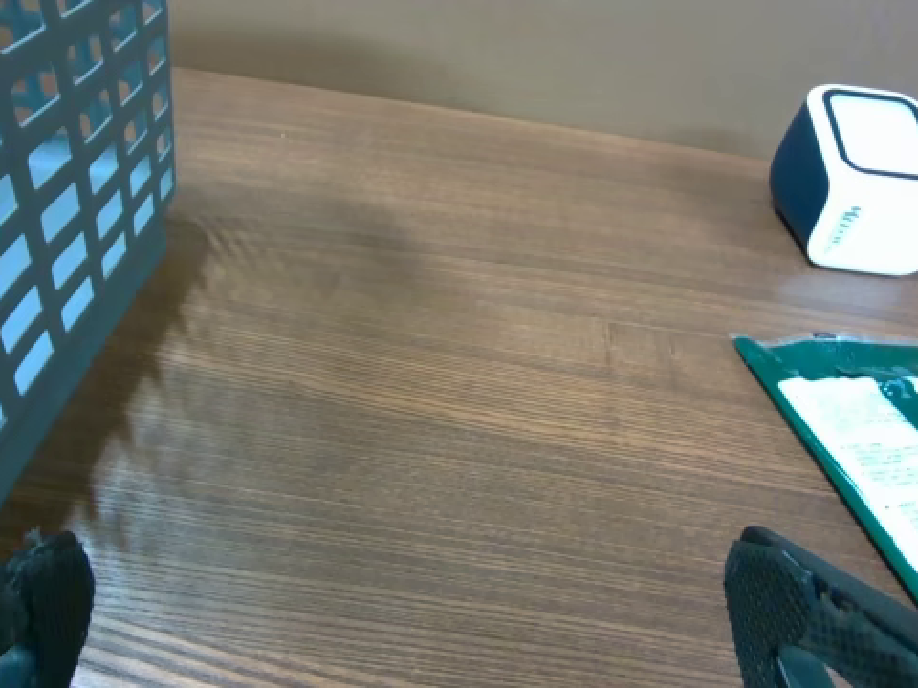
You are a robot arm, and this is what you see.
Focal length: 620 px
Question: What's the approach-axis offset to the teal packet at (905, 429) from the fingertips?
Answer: 7.7 inches

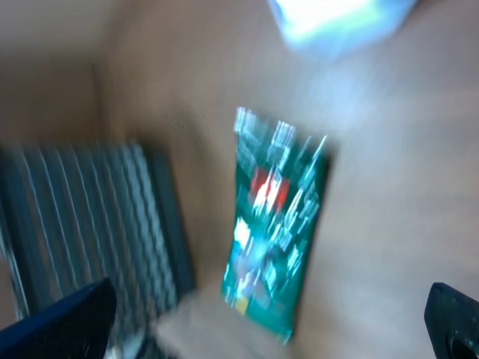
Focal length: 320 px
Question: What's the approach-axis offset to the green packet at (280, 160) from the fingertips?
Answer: 11.2 inches

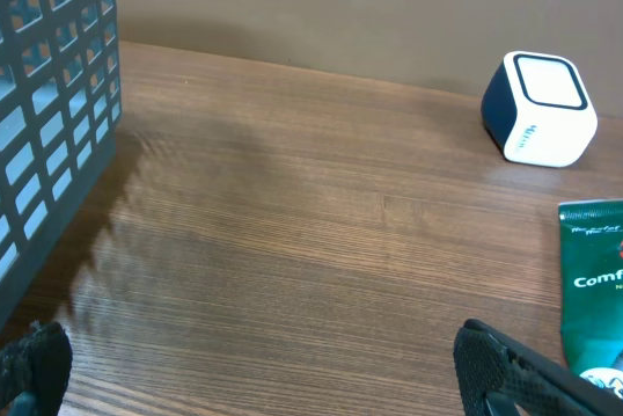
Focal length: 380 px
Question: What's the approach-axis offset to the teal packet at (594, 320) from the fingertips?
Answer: 5.1 inches

